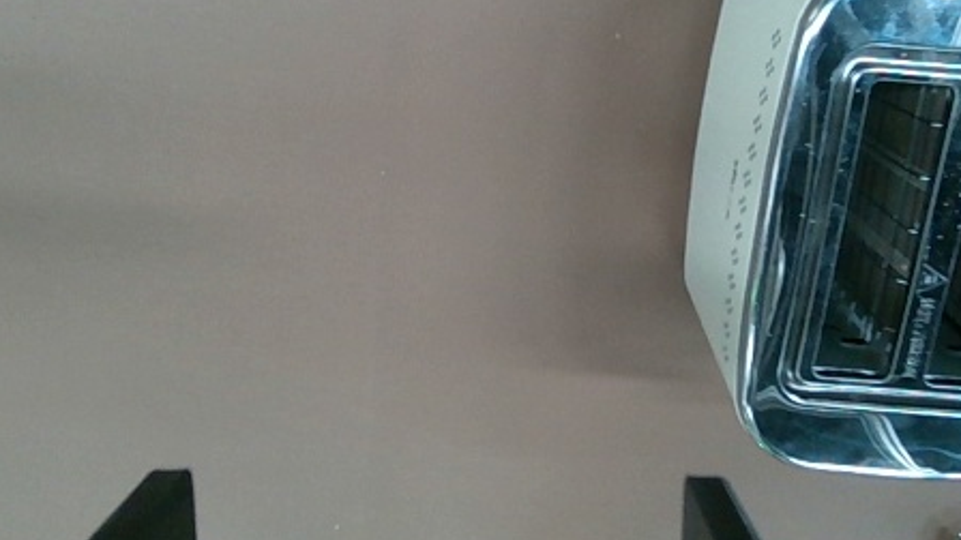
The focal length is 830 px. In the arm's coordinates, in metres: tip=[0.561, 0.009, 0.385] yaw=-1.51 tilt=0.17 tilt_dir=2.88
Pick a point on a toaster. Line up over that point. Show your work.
Toaster: at (927, 108)
Spot straight below the gripper: (509, 120)
Offset right in the image ≈ 0.186 m
Offset up in the image ≈ 0.038 m
Image right, in the arm's axes = (cos(yaw), sin(yaw)) = (cos(-1.51), sin(-1.51)) = (0.061, -0.998)
Image up, in the arm's axes = (-sin(yaw), cos(yaw)) = (0.998, 0.061)
Move = offset right × image right + offset up × image up = 0.186 × (0.061, -0.998) + 0.038 × (0.998, 0.061) = (0.049, -0.183) m
New position = tip + move = (0.561, 0.009) + (0.049, -0.183) = (0.610, -0.174) m
Length of the move = √(0.049² + (-0.183)²) = 0.189 m
Lined up before moving (within 0.02 m)? 0.189 ≥ 0.02, so no
